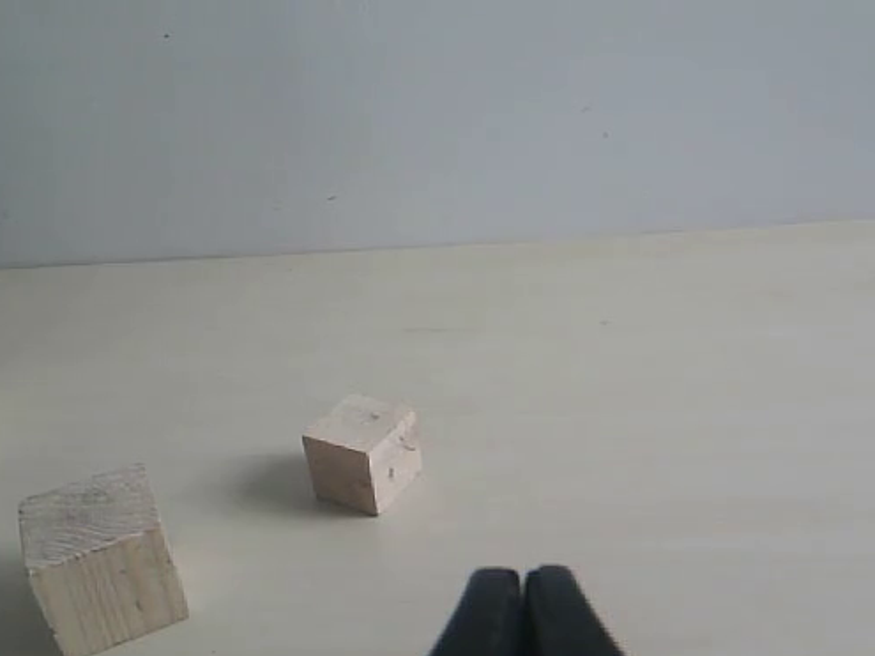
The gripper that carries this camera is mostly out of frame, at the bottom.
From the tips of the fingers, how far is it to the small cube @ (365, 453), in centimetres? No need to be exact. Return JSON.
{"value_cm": 29}
